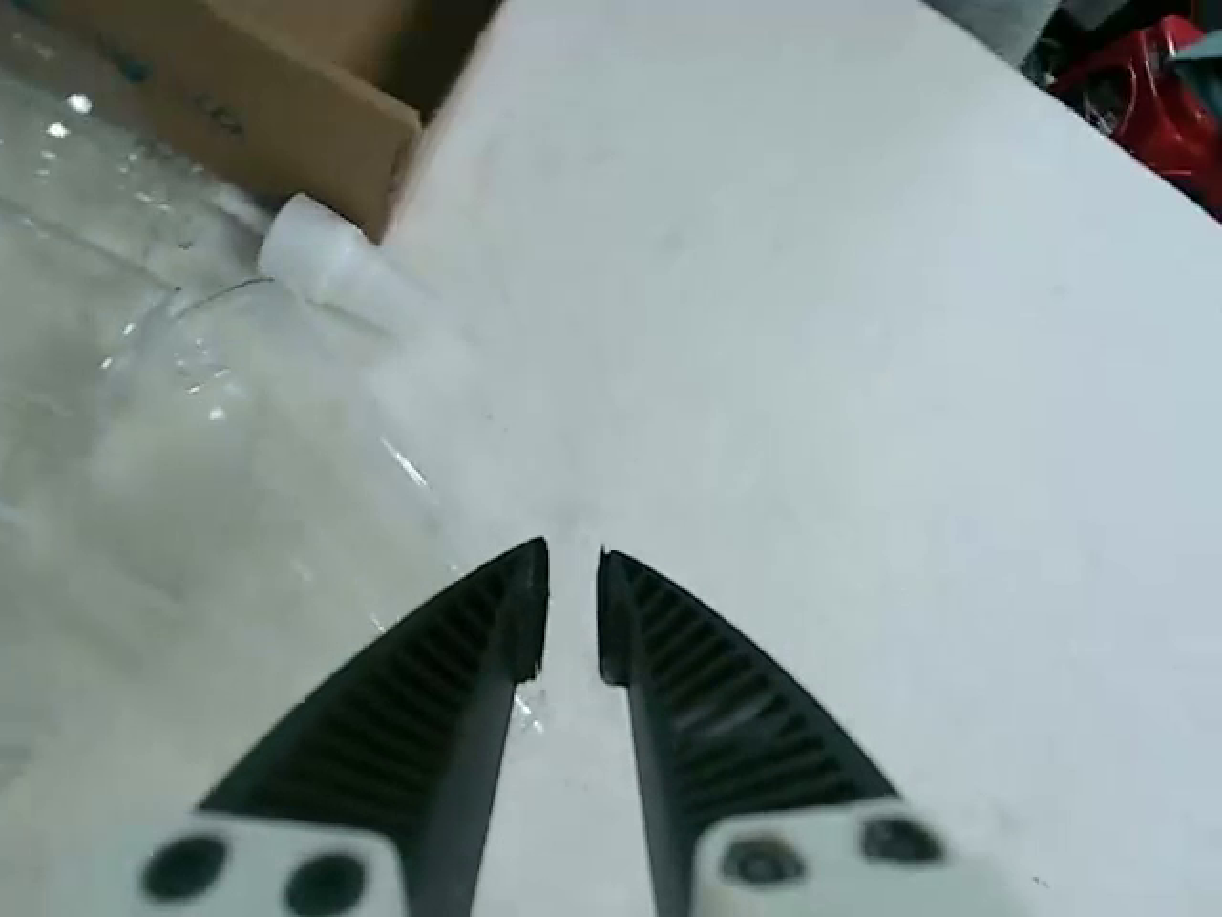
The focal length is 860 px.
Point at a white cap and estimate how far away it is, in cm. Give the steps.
Position in the image: (327, 255)
Edge pixels: (289, 287), (335, 215)
Size in the image = √((335 - 289)² + (287 - 215)²) = 85 px
Physical size ≈ 2.2 cm
Distance = focal length × physical size / size in the image = 860 × 2.2 / 85 = 22.3 cm
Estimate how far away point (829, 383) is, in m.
0.305
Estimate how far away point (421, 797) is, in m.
0.085
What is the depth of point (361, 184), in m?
0.212
